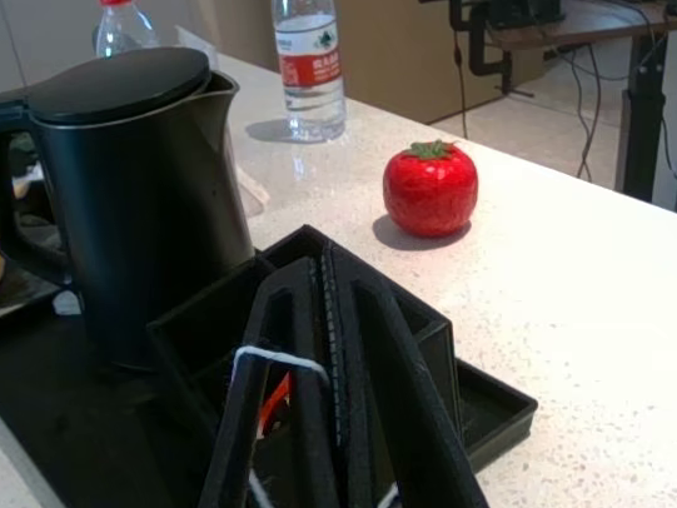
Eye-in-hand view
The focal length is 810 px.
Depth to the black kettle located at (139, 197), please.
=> The depth is 49.1 cm.
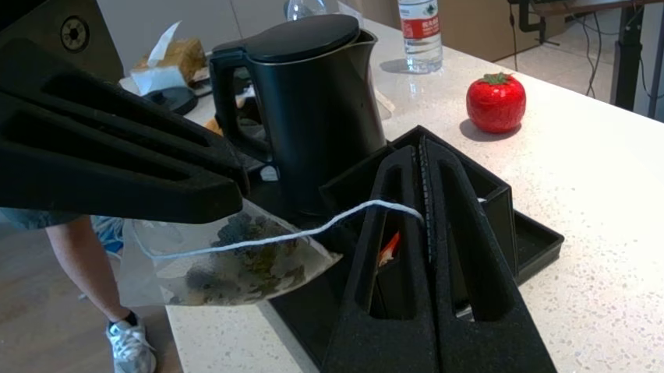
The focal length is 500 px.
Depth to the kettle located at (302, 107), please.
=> The depth is 49.8 cm.
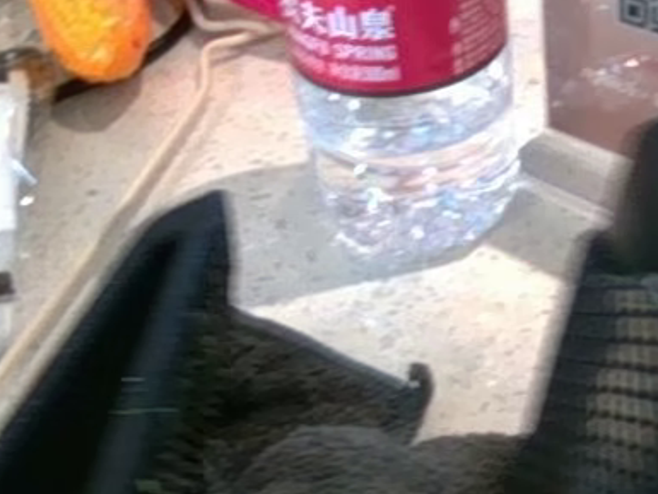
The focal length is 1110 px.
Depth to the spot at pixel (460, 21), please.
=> The depth is 30.1 cm.
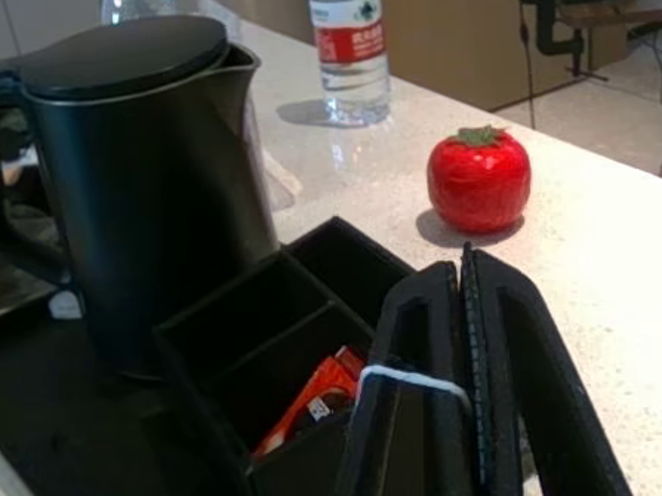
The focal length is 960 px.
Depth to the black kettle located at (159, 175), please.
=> The depth is 53.5 cm.
